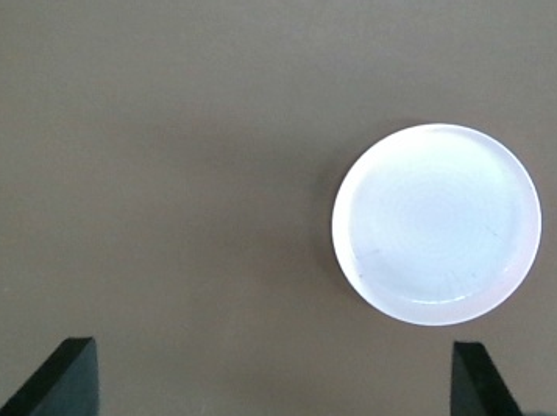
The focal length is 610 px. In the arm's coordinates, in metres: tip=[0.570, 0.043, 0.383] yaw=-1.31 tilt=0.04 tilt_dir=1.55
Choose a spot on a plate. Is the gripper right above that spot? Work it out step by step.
Plate: at (437, 225)
Spot straight below the gripper: (319, 156)
Gap right in the picture ≈ 0.107 m
Gap up in the picture ≈ -0.064 m
Picture right, in the arm's axes = (cos(yaw), sin(yaw)) = (cos(-1.31), sin(-1.31)) = (0.258, -0.966)
Picture up, in the arm's axes = (-sin(yaw), cos(yaw)) = (0.966, 0.258)
Move = gap right × picture right + gap up × picture up = 0.107 × (0.258, -0.966) + (-0.064) × (0.966, 0.258) = (-0.034, -0.120) m
New position = tip + move = (0.570, 0.043) + (-0.034, -0.120) = (0.536, -0.077) m
Length of the move = √((-0.034)² + (-0.120)²) = 0.125 m
Lined up (within 0.02 m)? 0.125 ≥ 0.02, so no
